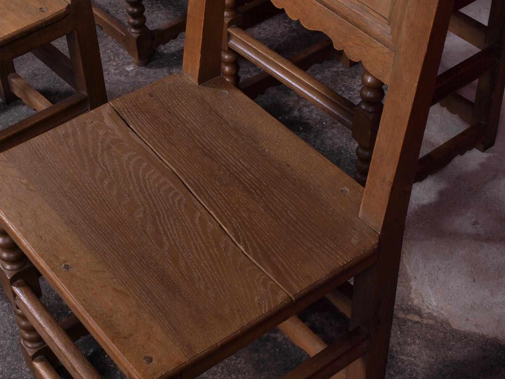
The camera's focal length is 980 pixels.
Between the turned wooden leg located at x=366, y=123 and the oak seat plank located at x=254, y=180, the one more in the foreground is the oak seat plank.
